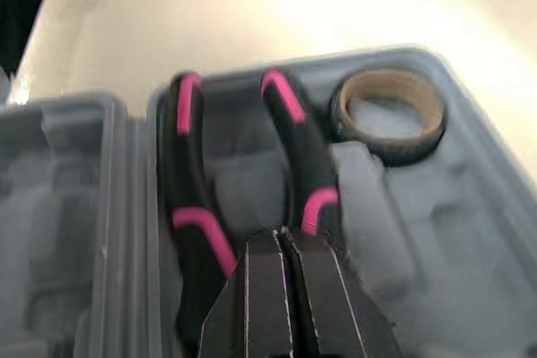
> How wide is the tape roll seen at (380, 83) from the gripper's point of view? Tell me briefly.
I'd put it at 4.0 centimeters.
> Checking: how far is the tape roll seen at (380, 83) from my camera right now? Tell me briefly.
14.7 centimeters, roughly.
